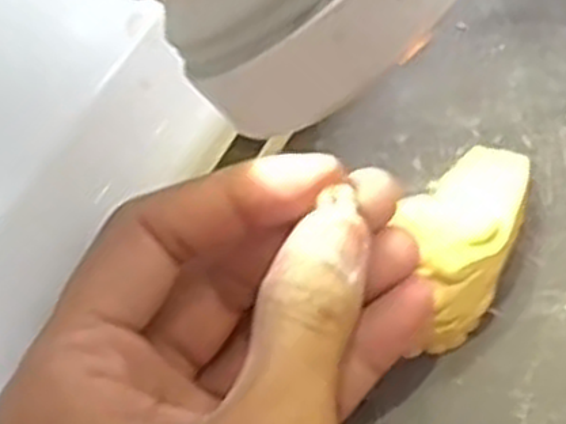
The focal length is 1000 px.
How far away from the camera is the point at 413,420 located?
0.249 m

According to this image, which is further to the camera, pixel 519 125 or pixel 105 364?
pixel 519 125

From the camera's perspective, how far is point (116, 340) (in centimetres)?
20.6

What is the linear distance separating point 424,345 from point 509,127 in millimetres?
78

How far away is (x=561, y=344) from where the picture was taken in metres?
0.251

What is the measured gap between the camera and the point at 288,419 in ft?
0.598

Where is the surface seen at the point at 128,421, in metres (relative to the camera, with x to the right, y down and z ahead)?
(-0.029, 0.040, 0.193)

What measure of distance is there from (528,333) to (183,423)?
0.334ft

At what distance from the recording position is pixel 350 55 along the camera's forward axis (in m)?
0.157

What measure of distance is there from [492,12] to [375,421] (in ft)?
0.474

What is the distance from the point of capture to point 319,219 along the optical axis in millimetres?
216

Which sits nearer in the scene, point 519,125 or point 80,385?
point 80,385

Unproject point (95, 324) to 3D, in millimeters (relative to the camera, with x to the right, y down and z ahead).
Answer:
(-37, 22, 206)

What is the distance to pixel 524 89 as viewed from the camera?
0.995 ft

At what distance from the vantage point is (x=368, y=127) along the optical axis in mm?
304

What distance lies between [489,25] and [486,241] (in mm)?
103

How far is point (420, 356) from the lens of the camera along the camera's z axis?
10.12 inches

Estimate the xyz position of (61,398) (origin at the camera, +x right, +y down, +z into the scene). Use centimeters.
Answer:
(-4.1, 3.5, 19.4)

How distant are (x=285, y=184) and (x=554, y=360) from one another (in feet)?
0.288

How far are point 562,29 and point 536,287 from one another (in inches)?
3.76
